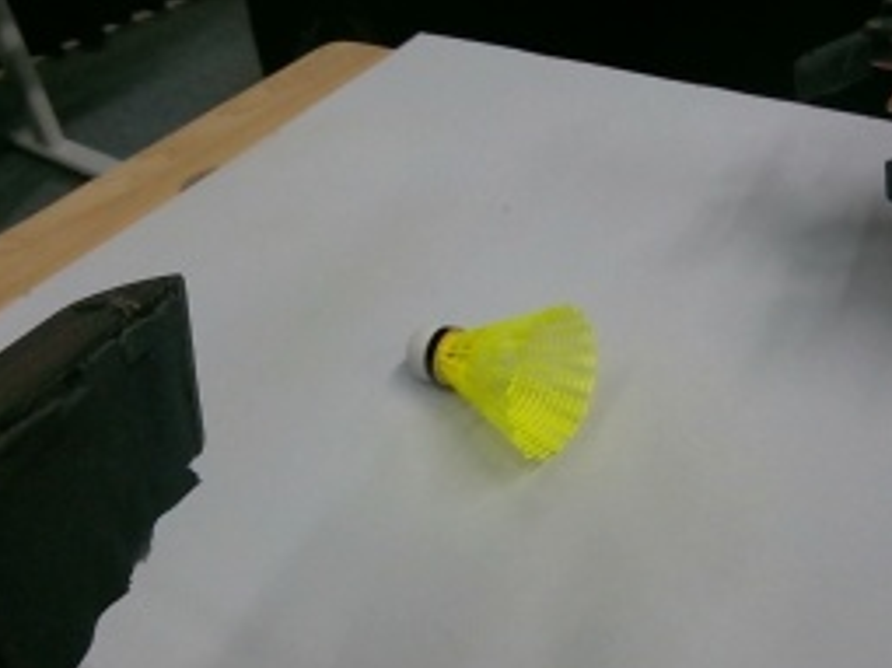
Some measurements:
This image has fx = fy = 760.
- I'm about to grab the shuttlecock at (x=512, y=372). How wide is it, in cm?
= 6.2
- Depth reading at the shuttlecock at (x=512, y=372), in cm?
= 31.9
